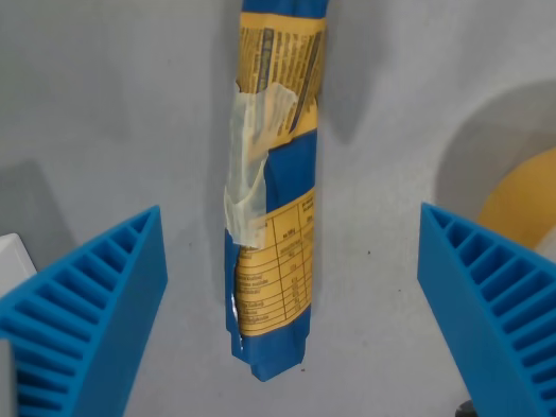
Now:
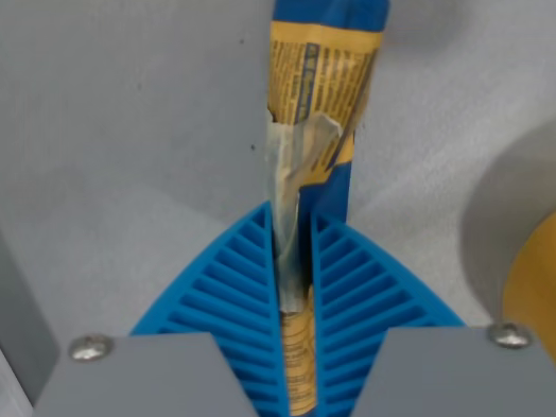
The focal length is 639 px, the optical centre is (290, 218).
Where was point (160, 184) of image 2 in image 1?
[183, 144]
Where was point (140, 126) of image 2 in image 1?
[168, 95]
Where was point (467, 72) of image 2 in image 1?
[439, 51]
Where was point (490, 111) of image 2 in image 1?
[459, 84]
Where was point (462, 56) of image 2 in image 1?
[434, 37]
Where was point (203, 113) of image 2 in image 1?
[220, 84]
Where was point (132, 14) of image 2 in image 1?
[163, 1]
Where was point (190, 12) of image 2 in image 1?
out of view
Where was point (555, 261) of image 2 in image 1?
[511, 207]
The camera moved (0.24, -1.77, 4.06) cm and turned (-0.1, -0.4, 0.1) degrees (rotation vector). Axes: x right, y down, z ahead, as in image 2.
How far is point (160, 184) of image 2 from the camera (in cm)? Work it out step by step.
In image 1: (183, 144)
Lens distortion: small
With the camera's turn undone = (183, 144) rotated by (0.1, 0.4, -0.1) degrees = (187, 143)
Shift in y = 143 − 184 = -41 px
Pixels from centre = 143 − 218 = -75 px
Depth = (focal length × move down − pixels from centre × move ahead) / shift = (639 × (-1.77) − (-75) × 4.06) / (-41) = (-1131.03 − (-304.5)) / (-41) = -826.53 / (-41) = 20.2 cm
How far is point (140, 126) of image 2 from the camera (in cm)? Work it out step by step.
In image 1: (168, 95)
Lens distortion: small
With the camera's turn undone = (168, 95) rotated by (0.1, 0.4, -0.1) degrees = (172, 94)
Shift in x = 172 − 140 = 32 px
Pixels from centre = 172 − 290 = -118 px
Depth = (focal length × move right − pixels from centre × move ahead) / shift = (639 × 0.24 − (-118) × 4.06) / 32 = (153.36 − (-479.08)) / 32 = 632.44 / 32 = 19.8 cm
